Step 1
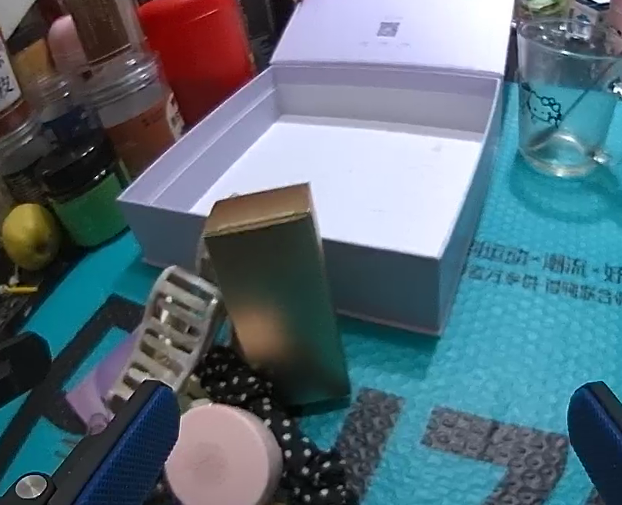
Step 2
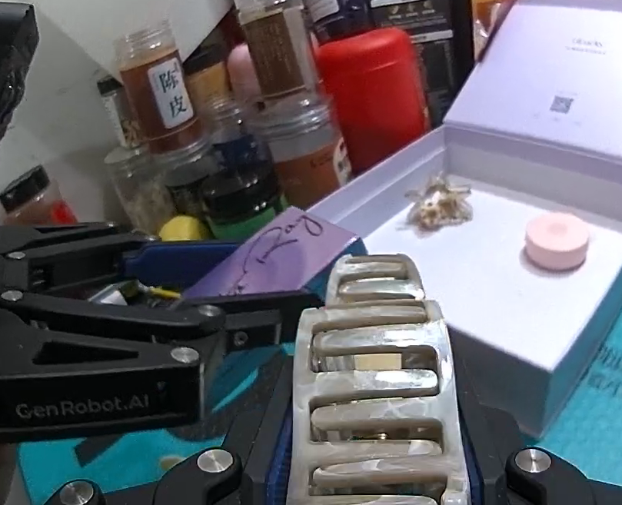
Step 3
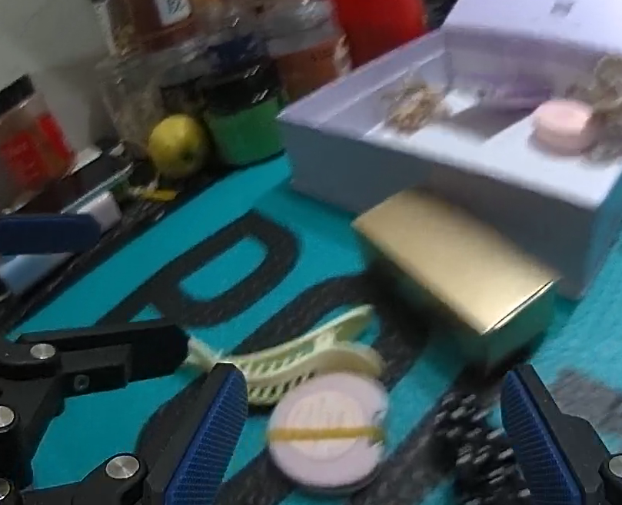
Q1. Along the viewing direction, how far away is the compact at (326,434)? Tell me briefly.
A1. Looks like 18.4 centimeters.

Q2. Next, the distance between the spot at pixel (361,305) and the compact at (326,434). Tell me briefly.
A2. 8.3 centimeters or so.

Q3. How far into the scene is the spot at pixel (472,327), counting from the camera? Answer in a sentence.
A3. The depth is 17.7 centimeters.

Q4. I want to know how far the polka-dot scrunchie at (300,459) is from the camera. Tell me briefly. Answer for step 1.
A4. 18.7 centimeters, roughly.

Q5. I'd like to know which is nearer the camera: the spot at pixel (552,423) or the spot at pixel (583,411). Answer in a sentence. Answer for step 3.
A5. The nearer one is the spot at pixel (552,423).

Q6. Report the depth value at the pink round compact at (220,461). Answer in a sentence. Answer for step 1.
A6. The pink round compact at (220,461) sits about 17.8 centimeters away.

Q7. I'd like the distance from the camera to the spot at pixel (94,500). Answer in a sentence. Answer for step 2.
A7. It's roughly 6.7 centimeters from the lens.

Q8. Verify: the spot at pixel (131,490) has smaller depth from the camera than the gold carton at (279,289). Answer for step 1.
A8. Yes

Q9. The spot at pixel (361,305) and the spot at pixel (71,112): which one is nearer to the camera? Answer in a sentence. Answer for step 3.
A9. That's the spot at pixel (361,305).

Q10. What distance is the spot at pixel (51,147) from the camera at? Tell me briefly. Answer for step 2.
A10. About 45.4 centimeters.

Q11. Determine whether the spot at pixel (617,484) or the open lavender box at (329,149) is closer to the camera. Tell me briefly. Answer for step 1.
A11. The spot at pixel (617,484), it seems.

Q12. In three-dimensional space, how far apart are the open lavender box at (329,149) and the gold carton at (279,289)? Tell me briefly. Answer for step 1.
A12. roughly 23.5 centimeters

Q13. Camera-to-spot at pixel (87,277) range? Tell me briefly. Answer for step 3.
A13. 33.3 centimeters or so.

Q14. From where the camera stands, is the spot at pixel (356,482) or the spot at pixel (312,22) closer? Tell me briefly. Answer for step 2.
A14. the spot at pixel (356,482)

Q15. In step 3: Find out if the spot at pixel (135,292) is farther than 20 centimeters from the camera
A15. Yes

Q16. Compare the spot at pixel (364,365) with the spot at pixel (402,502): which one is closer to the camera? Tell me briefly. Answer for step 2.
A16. Looks like the spot at pixel (402,502).

